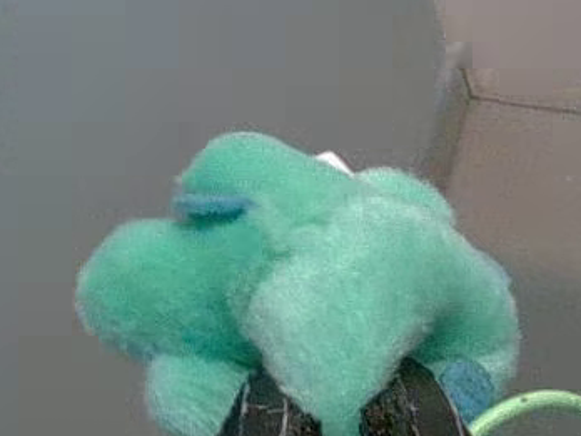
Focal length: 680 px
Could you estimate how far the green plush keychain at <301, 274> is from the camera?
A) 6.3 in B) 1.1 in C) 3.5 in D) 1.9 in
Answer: C
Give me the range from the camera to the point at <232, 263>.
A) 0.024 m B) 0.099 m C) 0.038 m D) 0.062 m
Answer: B
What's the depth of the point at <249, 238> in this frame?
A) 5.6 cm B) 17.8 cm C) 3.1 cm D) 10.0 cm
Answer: D
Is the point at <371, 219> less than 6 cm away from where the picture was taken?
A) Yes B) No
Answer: B
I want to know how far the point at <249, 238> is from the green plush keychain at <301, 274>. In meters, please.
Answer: 0.014 m
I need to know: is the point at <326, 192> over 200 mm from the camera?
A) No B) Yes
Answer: A
